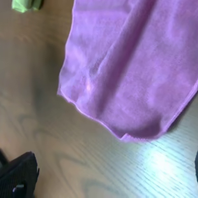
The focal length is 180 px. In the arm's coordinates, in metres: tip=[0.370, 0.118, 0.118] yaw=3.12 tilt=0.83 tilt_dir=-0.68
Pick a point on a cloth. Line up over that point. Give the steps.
Cloth: pixel (147, 65)
Going straight down, the gripper lands at: (190, 134)
Gap right in the image ≈ -0.052 m
Gap up in the image ≈ 0.082 m
Image right, in the arm's axes = (cos(yaw), sin(yaw)) = (cos(3.12), sin(3.12)) = (-1.000, 0.022)
Image up, in the arm's axes = (-sin(yaw), cos(yaw)) = (-0.022, -1.000)
Move = gap right * image right + gap up * image up = -0.052 * (-1.000, 0.022) + 0.082 * (-0.022, -1.000) = (0.050, -0.083) m
Goal = tip + move = (0.370, 0.118) + (0.050, -0.083) = (0.420, 0.035) m
Distance to move = sqrt(0.050^2 + (-0.083)^2) = 0.097 m
Lined up before moving (within 0.02 m)? 0.097 >= 0.02, so no
